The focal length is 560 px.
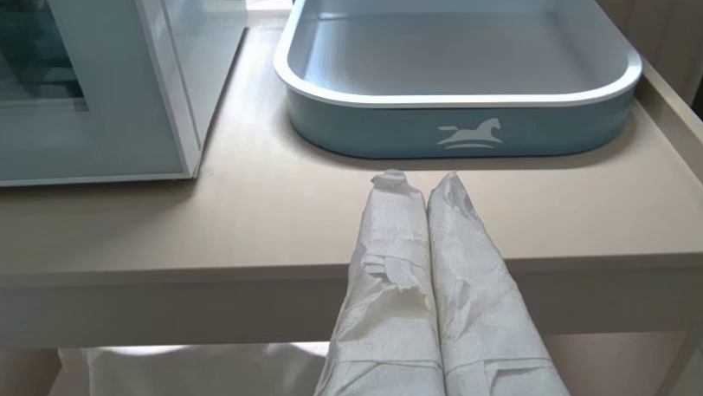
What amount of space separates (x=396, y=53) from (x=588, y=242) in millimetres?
363

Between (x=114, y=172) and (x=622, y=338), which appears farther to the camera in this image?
(x=622, y=338)

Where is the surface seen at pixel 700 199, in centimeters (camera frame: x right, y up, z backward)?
(28.4, -0.1, -44.6)

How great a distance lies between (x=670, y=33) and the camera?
3.314ft

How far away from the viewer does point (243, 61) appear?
27.03 inches

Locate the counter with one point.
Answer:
(252, 216)

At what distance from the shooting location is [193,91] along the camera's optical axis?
49.5cm

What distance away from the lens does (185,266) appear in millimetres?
415

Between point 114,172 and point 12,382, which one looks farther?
point 12,382

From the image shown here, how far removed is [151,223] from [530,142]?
0.327m

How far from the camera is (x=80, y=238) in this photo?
0.444 m

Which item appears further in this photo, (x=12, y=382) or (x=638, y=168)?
(x=12, y=382)

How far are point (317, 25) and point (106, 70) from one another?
374 mm

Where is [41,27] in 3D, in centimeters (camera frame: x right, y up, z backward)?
(-21.4, 11.7, -40.7)

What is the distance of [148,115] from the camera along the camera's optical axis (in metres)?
0.442

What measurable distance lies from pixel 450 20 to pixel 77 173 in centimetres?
49.5

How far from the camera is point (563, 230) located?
1.399 ft

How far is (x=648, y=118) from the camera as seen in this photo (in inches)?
21.37
